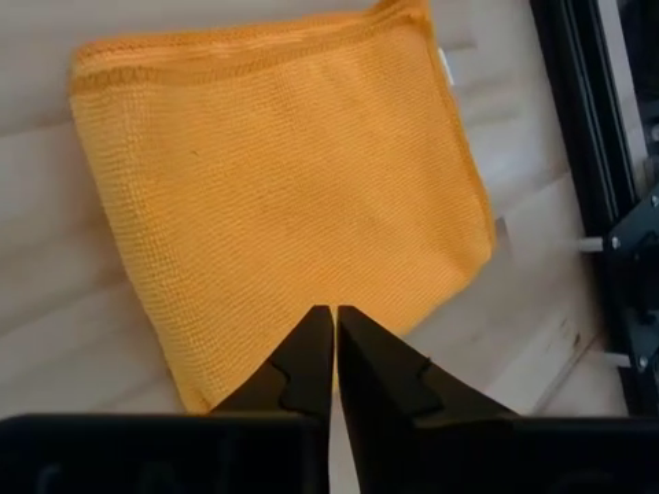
Operator: How far off is the spot at (321, 393) from whoever took this picture? [centimetres] Roughly is fine.
Robot: ~6 cm
Operator: How far off is the spot at (652, 345) from whoever took this picture? [centimetres] Roughly is fine.
Robot: ~40 cm
Operator: How far off is the spot at (236, 143) from whoever took this picture? [centimetres] Roughly is fine.
Robot: ~16 cm
Operator: How far off is the spot at (459, 104) from whoever took this picture? [centimetres] Roughly is fine.
Robot: ~29 cm
